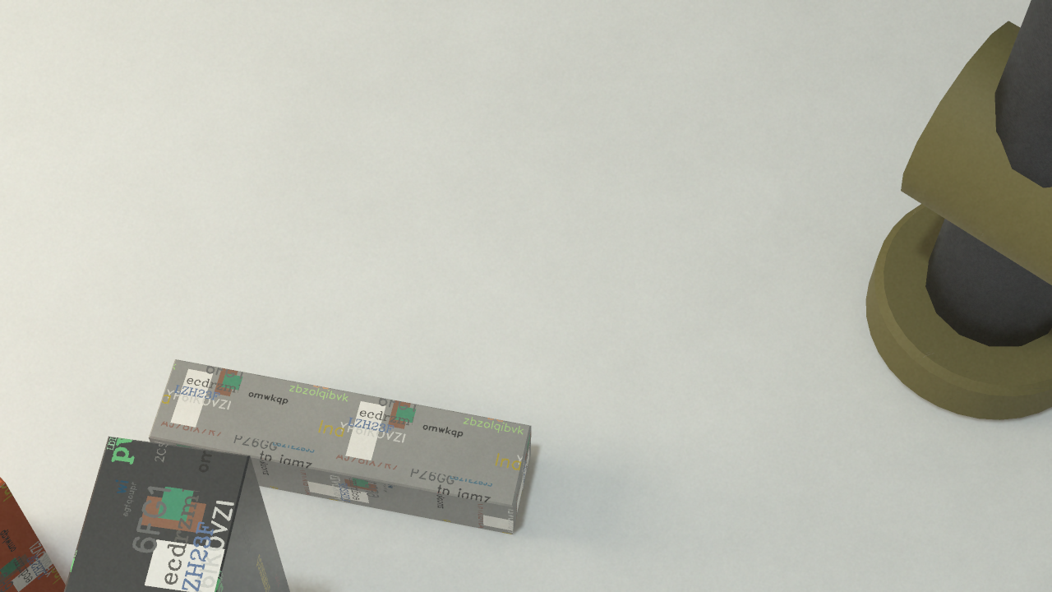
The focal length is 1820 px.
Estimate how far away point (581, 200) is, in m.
1.012
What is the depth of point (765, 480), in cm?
92.8
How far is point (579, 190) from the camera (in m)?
1.015
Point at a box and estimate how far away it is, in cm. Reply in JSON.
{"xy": [352, 445], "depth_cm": 89.7}
